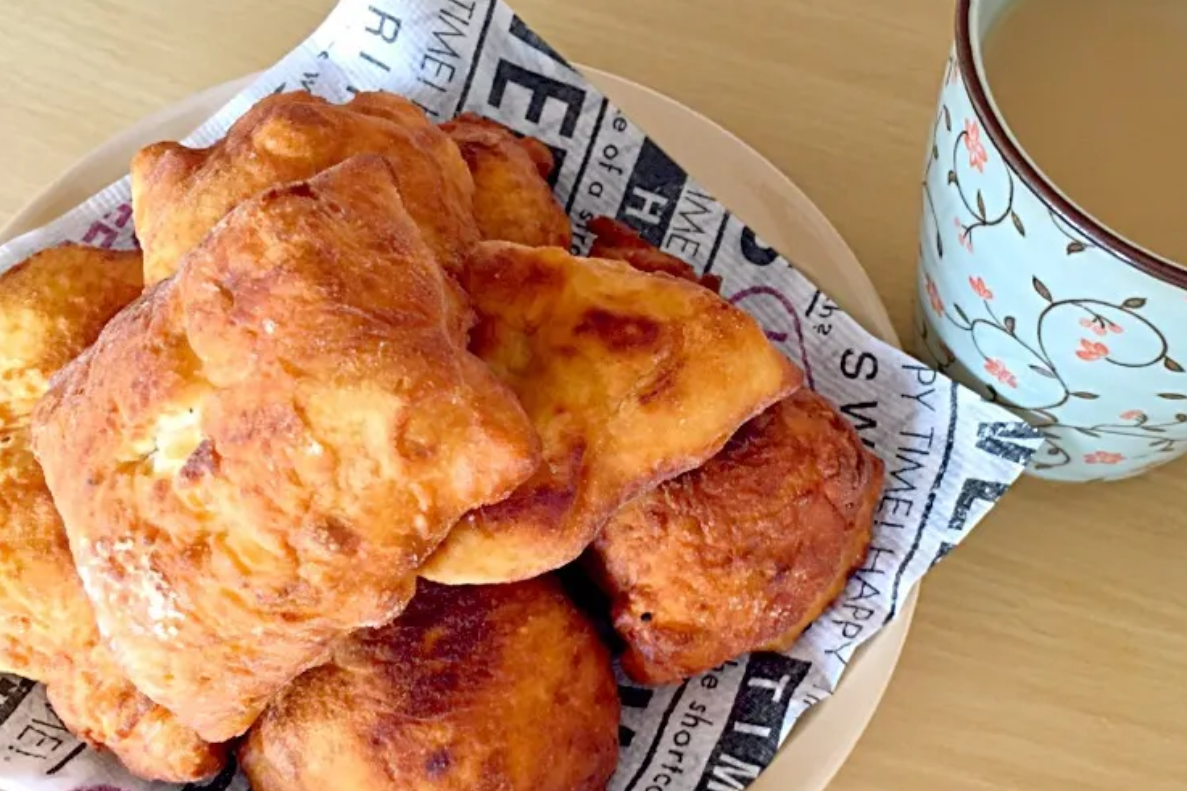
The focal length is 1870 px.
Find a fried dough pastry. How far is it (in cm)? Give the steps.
Location: (276, 447)
Endpoints: (140, 688), (401, 210)
Span in pixels = sqrt((401 - 140)^2 + (688 - 210)^2) = 545 px
Actual span ≈ 8.2 cm
Distance from the camera = focal length * actual span / span in pixels = 1870 * 8.2 / 545 = 28.1 cm
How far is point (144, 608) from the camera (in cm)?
28.7
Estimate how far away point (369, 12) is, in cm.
36.9
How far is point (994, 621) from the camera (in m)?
0.364
